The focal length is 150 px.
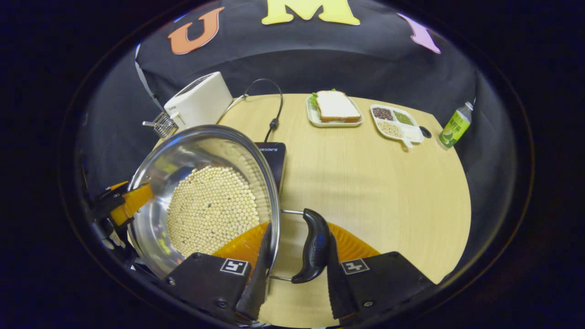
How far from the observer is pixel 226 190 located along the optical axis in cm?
21.1

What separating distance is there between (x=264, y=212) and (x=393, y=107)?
546mm

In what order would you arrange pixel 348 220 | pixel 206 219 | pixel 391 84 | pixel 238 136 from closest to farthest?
1. pixel 238 136
2. pixel 206 219
3. pixel 348 220
4. pixel 391 84

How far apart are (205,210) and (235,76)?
62.7 centimetres

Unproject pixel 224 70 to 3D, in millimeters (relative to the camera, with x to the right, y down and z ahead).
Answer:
(-308, -491, 460)

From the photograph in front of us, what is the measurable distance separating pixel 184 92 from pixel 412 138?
2.343ft

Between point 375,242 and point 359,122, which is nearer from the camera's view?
point 375,242

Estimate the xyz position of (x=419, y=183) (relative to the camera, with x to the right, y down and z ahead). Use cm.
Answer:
(29.1, 3.9, 24.7)

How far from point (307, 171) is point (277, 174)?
0.280 feet

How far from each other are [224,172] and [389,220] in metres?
0.314

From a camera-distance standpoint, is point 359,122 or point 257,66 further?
point 257,66

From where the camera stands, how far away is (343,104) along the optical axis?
0.359 m

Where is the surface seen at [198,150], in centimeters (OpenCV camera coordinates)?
(-16.1, -3.4, 20.9)

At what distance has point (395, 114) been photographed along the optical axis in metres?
0.357

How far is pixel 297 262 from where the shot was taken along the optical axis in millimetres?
199

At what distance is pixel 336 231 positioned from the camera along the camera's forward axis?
114 millimetres

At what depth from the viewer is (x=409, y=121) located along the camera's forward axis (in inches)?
13.34

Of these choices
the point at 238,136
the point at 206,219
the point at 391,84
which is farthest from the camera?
the point at 391,84

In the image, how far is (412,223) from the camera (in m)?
0.203

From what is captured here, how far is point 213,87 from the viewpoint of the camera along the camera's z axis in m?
0.355

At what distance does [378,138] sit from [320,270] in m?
0.362

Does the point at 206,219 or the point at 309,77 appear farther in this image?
the point at 309,77

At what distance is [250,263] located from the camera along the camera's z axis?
0.224 feet
